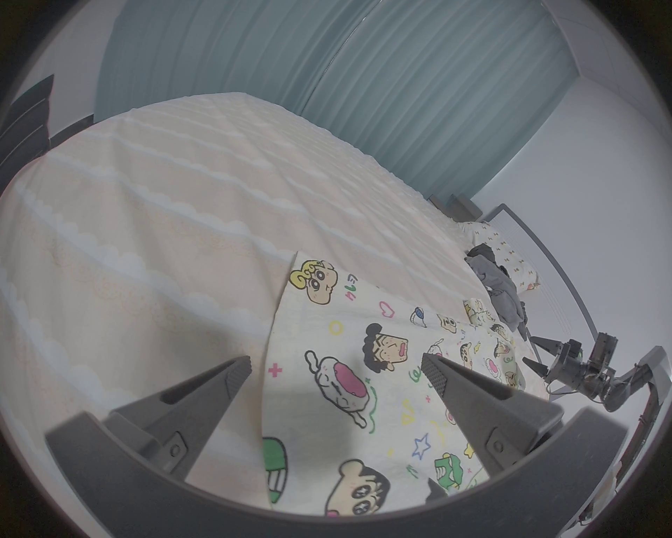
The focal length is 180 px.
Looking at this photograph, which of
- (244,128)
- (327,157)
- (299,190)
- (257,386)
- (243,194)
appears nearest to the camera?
(257,386)

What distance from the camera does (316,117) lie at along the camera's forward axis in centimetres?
90.5

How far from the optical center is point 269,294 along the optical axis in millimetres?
130

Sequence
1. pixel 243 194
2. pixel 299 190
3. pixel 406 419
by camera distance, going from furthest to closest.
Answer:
pixel 299 190, pixel 243 194, pixel 406 419

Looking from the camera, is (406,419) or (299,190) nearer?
(406,419)

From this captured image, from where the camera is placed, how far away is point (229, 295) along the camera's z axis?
114mm

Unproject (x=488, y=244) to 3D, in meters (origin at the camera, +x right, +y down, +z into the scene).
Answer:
(1.088, -0.174, 1.045)

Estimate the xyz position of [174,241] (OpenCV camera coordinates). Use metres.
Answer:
(-0.123, -0.021, 0.110)

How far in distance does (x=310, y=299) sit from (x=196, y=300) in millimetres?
83

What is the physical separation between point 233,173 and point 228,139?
12.6 cm

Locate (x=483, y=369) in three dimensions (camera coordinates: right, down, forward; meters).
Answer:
(0.261, 0.177, 0.238)

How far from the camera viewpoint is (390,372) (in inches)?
5.55

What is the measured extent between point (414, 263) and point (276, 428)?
31.2cm

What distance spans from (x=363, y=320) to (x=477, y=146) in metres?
1.810

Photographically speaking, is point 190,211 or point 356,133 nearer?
point 190,211

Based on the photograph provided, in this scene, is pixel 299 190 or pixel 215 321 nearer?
pixel 215 321

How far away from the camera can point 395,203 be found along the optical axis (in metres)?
0.514

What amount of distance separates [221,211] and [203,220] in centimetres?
2.1

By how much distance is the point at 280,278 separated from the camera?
5.68 inches

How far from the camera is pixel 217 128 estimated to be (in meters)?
0.254

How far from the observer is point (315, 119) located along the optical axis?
915mm

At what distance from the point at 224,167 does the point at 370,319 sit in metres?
0.253

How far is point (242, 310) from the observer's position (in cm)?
11.3
